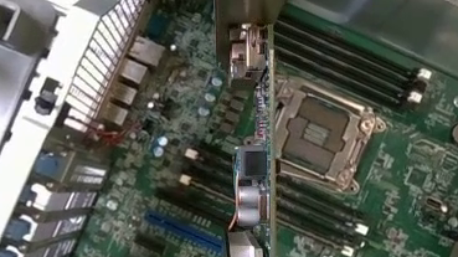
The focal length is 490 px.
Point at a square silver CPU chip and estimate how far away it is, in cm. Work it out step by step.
Location: (325, 129)
Edges: (304, 178), (338, 94)
Apparent span = √((338 − 304)² + (178 − 94)²) = 91 px
Real span ≈ 7.4 cm
Distance = focal length × real span / apparent span = 490 × 7.4 / 91 = 39.8 cm
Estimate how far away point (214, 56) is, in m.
0.40
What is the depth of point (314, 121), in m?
0.40
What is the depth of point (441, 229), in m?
0.40
